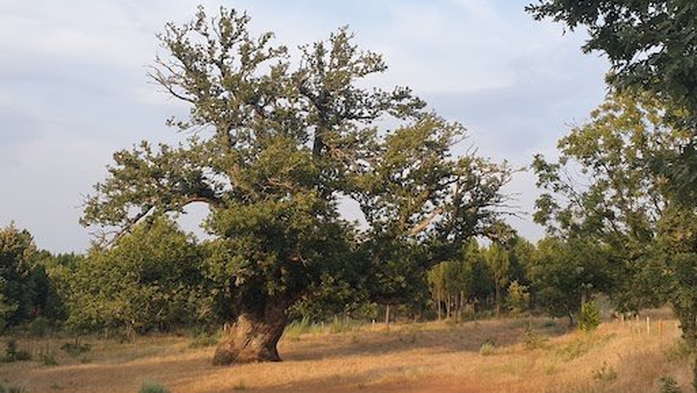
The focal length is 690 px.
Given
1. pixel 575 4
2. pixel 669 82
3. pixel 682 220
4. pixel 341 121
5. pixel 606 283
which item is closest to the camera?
pixel 669 82

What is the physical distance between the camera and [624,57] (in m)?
9.31

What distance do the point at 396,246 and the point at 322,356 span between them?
8647mm

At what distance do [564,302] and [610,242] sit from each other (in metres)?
36.0

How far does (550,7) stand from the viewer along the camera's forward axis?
977 centimetres

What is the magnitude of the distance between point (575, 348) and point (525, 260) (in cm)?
4663

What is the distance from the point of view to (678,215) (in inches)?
599

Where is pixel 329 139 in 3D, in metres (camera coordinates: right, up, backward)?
(-0.90, 2.64, -31.93)

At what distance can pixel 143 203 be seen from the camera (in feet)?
102

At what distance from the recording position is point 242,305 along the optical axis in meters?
33.5

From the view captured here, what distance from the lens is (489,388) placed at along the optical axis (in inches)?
925

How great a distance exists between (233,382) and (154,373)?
23.8 ft

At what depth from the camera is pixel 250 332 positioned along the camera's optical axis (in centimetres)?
3310

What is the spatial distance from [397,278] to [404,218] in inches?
106

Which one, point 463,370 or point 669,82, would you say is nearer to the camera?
point 669,82

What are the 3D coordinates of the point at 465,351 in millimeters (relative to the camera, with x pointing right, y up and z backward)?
(6067, -8092, -37165)

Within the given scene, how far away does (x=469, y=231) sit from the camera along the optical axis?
108 feet

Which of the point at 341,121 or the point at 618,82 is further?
the point at 341,121

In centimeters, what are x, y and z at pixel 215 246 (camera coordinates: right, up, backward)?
(-551, -208, -2840)

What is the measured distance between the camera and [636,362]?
23605 mm

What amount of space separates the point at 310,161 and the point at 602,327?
26.3m

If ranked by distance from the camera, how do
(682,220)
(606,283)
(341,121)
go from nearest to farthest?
(682,220), (606,283), (341,121)

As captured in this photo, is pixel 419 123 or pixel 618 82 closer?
pixel 618 82
